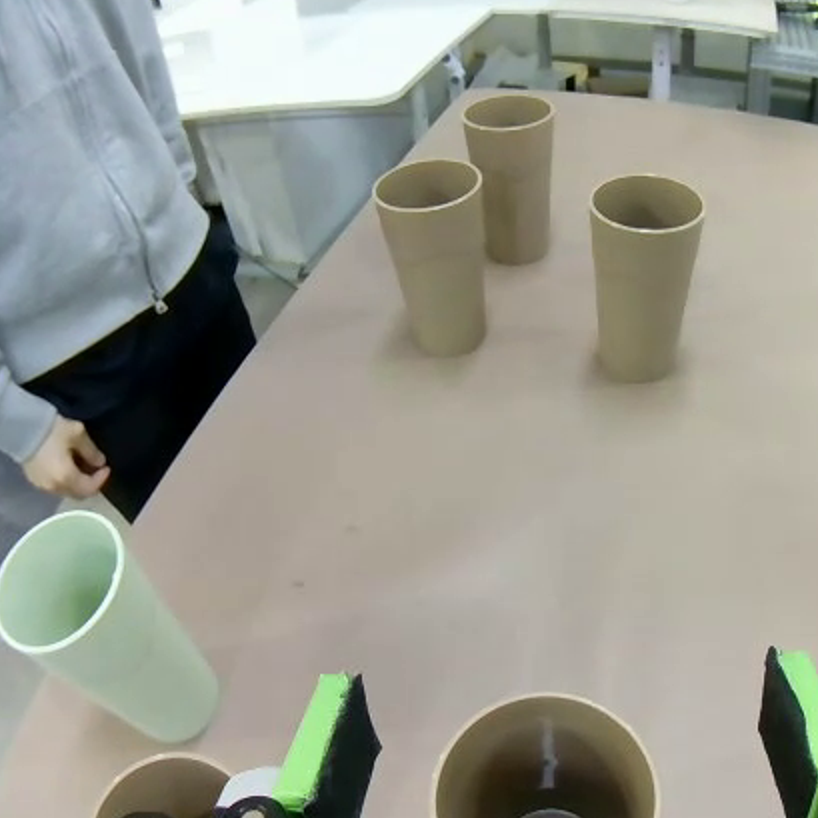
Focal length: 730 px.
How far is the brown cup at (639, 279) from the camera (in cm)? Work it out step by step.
True size ≈ 6.9 cm
Endpoints: (597, 279), (689, 279)
Size in the image = 689 - 597 = 92 px
Depth = focal length * true size / size in the image = 730 * 6.9 / 92 = 54.8 cm
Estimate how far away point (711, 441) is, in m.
0.561
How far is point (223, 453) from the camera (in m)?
0.591
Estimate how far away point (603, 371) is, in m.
0.619
